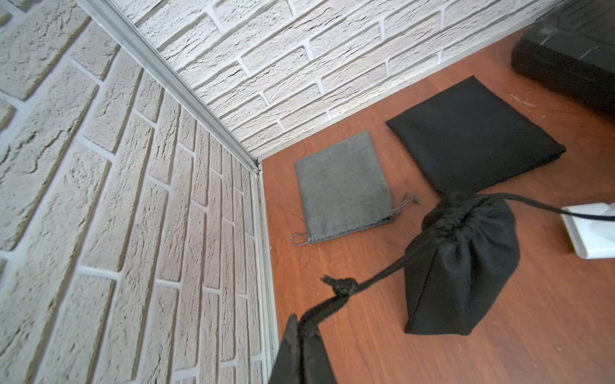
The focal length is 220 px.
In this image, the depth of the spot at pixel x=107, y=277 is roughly 249 millimeters.
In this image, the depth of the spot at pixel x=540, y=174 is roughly 376 millimeters.
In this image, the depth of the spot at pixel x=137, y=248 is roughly 290 millimeters.
